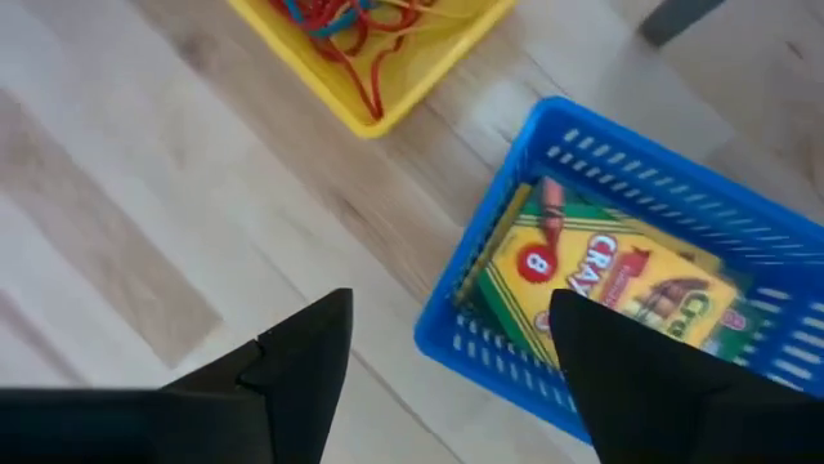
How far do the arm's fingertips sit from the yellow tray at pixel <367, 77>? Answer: 15.2 centimeters
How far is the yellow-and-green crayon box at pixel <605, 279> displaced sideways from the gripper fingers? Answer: 7.3 centimeters right
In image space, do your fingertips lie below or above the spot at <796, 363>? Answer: above
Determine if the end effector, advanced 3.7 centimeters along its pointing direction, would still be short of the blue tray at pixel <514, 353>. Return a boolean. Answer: true
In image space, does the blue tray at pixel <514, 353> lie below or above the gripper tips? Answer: below
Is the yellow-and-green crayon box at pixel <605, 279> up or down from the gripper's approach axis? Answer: down
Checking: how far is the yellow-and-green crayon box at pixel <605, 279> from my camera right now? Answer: 18.1 centimeters
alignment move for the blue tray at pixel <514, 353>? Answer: 3.6 centimeters right, 6.4 centimeters down
